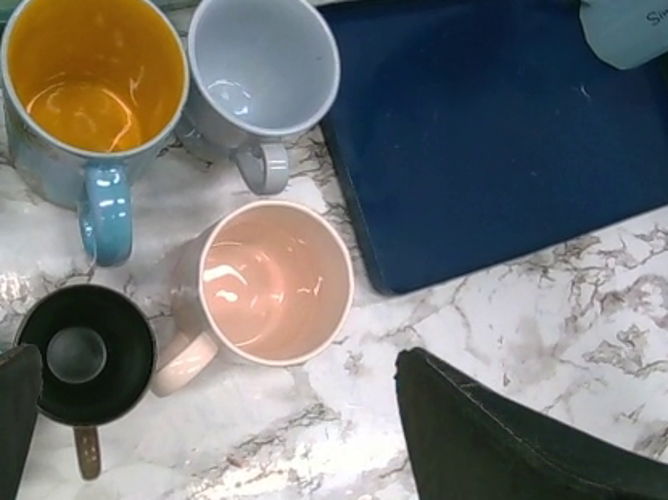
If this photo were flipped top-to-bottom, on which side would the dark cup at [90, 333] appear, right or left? left
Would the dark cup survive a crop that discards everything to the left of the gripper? no
